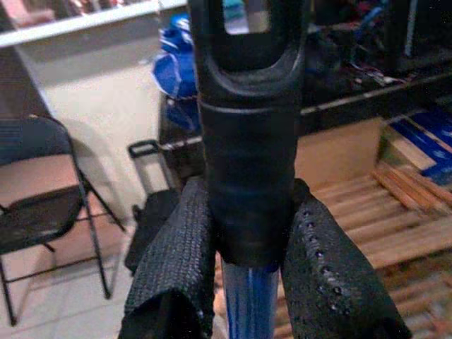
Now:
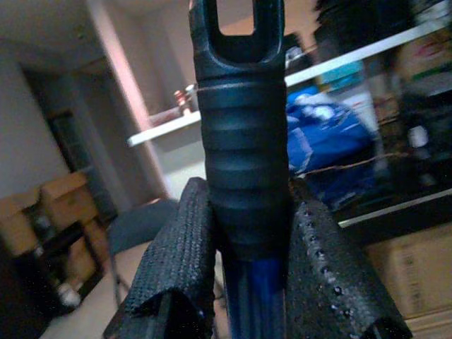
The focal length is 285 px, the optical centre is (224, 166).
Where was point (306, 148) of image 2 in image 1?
[176, 74]
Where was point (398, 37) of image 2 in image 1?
out of view
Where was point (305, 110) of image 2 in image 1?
[183, 36]
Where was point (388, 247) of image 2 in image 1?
hidden
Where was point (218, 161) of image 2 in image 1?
on the gripper
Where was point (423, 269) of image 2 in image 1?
hidden
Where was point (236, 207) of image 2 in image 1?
moved
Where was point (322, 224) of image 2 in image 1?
on the gripper
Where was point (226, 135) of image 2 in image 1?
moved
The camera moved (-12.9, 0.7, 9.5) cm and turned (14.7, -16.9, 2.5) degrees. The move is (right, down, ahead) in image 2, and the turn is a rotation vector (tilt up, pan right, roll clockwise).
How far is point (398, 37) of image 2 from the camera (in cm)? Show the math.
In image 1: out of view, so can't triangulate
Estimated depth ≈ 90.2 cm
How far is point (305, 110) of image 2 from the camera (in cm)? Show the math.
In image 1: (183, 36)
Lens distortion: small
With the camera's turn undone = (183, 36) rotated by (-14.7, 16.9, -2.5) degrees = (264, 117)
Shift in x = 264 - 305 = -41 px
Pixels from centre = 264 - 224 = 40 px
Depth = (focal length × move right - pixels from centre × move ahead) / shift = (285 × (-12.9) - 40 × 9.5) / (-41) = (-3676.5 - 380) / (-41) = -4056.5 / (-41) = 98.9 cm
